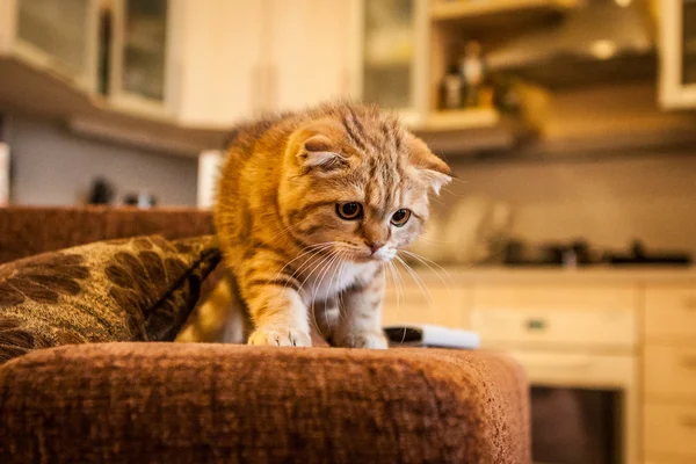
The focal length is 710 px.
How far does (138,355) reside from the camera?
60cm

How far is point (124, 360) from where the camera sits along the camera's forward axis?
0.59 meters

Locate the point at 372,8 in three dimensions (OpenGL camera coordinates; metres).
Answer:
(0.11, 1.03, -3.28)

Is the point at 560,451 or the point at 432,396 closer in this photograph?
the point at 432,396

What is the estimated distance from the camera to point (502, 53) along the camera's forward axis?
2908 mm

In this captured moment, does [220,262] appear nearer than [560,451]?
Yes

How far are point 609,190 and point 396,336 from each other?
7.50ft

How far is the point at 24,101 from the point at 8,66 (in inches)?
19.9

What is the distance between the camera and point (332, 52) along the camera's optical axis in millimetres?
3373

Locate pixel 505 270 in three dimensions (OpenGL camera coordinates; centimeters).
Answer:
(60, -15, -270)

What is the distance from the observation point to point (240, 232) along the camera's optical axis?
1.02 m

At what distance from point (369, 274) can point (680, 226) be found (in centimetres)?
231

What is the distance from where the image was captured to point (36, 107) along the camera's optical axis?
2.86m

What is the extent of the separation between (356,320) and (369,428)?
0.46 metres

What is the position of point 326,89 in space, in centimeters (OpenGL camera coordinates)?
(-10, 66, -333)

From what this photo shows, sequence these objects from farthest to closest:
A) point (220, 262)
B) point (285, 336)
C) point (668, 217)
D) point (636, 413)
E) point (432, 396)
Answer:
point (668, 217)
point (636, 413)
point (220, 262)
point (285, 336)
point (432, 396)

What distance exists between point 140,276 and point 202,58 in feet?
8.59

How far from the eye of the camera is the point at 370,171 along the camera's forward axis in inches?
36.8

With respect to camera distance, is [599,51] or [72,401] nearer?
[72,401]

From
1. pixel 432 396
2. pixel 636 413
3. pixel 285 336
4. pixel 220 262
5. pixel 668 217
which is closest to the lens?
pixel 432 396

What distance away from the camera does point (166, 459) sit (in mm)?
567

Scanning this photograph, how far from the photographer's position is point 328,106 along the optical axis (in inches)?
44.4

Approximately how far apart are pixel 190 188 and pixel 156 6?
98 cm
